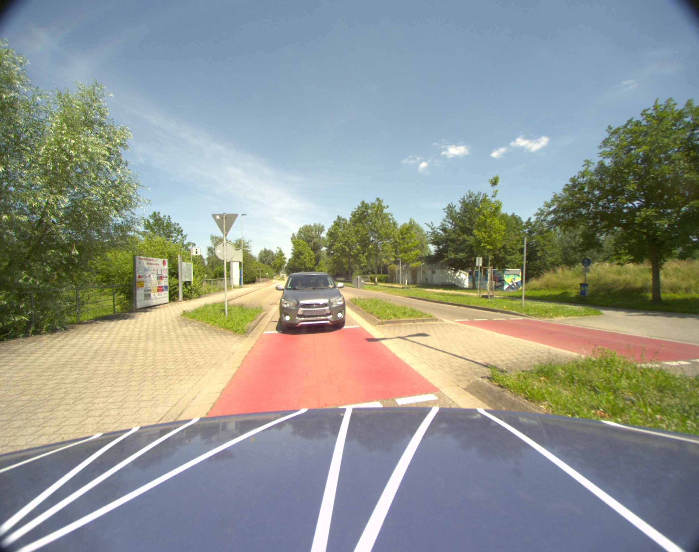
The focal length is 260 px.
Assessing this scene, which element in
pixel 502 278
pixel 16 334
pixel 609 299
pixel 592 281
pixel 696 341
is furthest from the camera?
pixel 502 278

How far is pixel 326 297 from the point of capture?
6883 mm

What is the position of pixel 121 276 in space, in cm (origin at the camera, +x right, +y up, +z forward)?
(-1030, -3, 1158)

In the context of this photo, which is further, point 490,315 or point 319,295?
point 490,315

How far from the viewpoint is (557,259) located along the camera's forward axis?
50331 millimetres

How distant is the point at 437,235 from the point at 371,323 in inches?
965

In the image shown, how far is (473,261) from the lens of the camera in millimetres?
29451

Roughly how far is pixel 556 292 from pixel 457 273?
1575 cm

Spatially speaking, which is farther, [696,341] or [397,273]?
[397,273]

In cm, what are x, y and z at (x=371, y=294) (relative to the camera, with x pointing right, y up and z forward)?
(173, -144, 2010)

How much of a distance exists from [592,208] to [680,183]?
3.53 metres

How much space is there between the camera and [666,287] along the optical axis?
15.4 m

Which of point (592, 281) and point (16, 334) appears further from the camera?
point (592, 281)

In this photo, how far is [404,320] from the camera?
7774mm

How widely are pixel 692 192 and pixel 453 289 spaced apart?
1865 cm

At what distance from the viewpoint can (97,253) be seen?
787 cm

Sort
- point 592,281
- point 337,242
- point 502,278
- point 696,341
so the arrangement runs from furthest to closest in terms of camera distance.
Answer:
point 337,242, point 502,278, point 592,281, point 696,341

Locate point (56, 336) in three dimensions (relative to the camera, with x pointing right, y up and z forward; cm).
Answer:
(-730, -153, 637)

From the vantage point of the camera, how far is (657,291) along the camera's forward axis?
44.0 ft

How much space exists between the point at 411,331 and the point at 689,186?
15.1 meters

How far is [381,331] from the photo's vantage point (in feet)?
23.6

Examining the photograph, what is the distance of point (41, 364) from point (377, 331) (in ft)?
22.5

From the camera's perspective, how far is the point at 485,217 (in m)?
15.7
